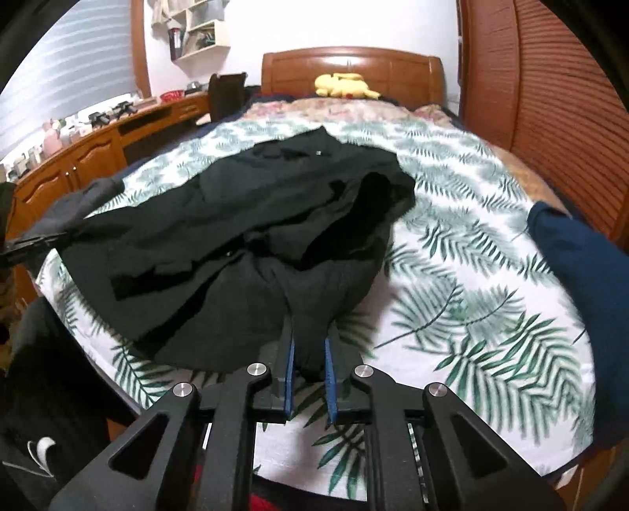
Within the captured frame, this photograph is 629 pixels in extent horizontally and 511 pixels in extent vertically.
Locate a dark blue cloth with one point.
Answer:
(581, 260)

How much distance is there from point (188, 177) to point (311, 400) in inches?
22.23

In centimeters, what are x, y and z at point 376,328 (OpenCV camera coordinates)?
(5.5, 5.4, 18.1)

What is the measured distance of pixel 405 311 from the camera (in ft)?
0.63

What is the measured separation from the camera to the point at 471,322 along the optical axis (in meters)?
0.17

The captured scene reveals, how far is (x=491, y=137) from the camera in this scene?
0.82m

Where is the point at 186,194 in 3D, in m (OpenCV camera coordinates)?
(-0.228, -0.125, 0.409)

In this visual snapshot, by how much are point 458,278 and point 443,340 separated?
9.3cm

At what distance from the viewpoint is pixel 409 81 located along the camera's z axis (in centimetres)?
133.0

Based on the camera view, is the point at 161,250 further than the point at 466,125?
No

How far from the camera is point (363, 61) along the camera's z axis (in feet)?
4.42

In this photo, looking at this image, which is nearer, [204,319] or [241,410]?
[241,410]

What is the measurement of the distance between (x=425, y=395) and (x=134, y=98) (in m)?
2.38

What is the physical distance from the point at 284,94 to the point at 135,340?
198.8 centimetres

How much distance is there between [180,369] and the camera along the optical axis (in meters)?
0.16

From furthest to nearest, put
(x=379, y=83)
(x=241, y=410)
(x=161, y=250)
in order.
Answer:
(x=379, y=83)
(x=161, y=250)
(x=241, y=410)

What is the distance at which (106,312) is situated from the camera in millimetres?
177

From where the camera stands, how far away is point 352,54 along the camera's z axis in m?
1.35
